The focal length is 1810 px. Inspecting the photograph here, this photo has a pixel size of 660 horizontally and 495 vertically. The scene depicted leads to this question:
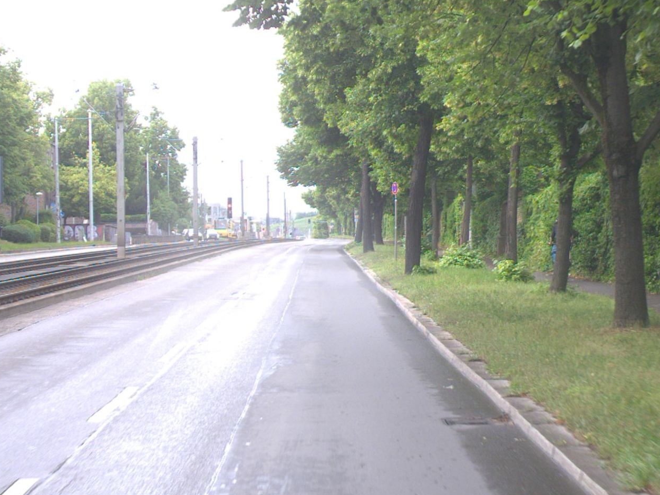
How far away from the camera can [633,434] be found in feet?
36.0

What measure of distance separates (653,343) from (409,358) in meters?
2.68

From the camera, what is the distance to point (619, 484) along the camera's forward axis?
32.2 feet

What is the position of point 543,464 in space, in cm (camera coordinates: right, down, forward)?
(130, 132, 1102)

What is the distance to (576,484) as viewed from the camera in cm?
1038

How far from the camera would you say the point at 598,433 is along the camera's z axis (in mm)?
11806

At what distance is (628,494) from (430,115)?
113ft

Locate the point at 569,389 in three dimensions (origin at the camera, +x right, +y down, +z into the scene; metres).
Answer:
(1.92, 1.13, 14.45)

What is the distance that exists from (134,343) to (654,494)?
1265cm

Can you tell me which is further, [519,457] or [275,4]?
[275,4]

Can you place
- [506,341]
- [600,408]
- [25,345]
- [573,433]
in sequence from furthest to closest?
[25,345] > [506,341] > [600,408] > [573,433]

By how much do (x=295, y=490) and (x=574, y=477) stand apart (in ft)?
5.58

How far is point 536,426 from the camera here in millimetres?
13236

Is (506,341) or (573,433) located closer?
(573,433)

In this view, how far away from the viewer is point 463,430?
13.0 meters

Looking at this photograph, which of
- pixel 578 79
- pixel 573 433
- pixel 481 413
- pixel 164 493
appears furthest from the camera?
pixel 578 79

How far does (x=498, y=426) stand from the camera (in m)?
13.3

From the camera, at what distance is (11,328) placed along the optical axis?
79.6 ft

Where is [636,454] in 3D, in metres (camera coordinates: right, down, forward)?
(1.81, 1.22, 10.67)

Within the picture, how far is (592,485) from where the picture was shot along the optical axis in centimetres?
1042

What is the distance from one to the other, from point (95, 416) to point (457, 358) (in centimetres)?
702

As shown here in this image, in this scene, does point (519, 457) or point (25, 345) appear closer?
point (519, 457)

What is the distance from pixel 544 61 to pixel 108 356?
419 inches
